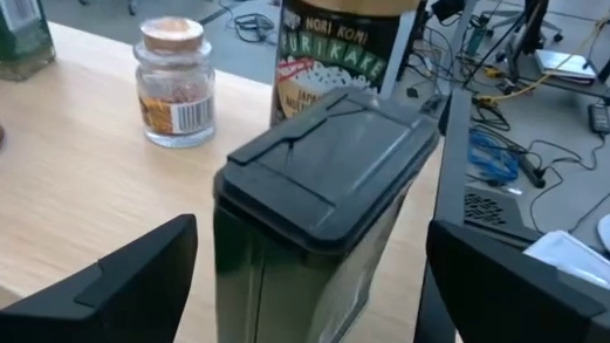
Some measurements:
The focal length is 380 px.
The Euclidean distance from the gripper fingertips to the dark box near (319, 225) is 4.3 centimeters.
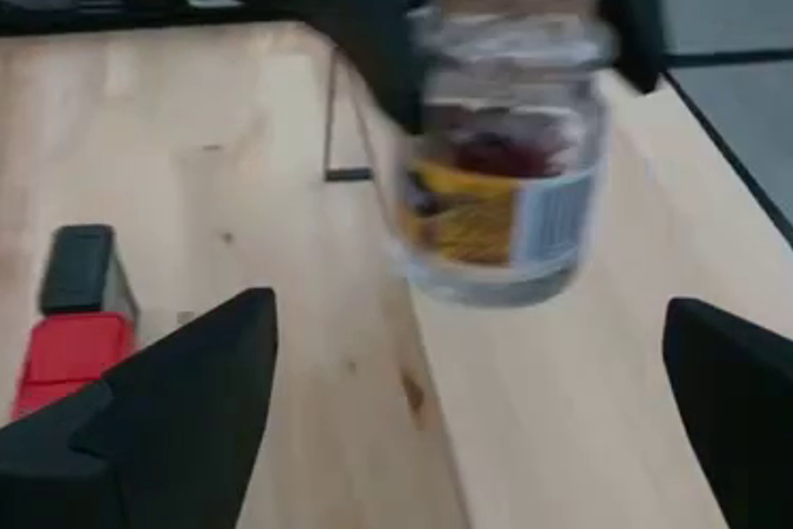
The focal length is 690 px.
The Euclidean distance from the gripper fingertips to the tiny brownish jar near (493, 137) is 3.1 centimeters.
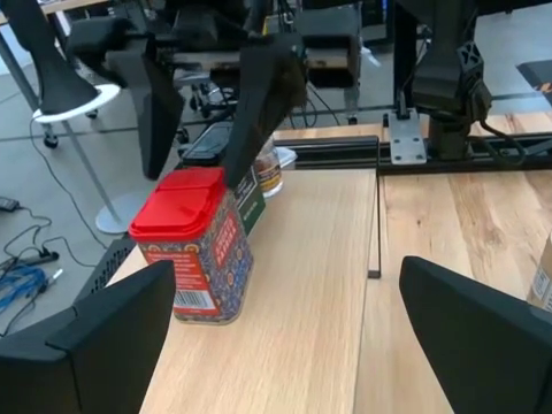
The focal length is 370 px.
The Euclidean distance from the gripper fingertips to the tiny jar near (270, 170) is 23.3 centimeters.
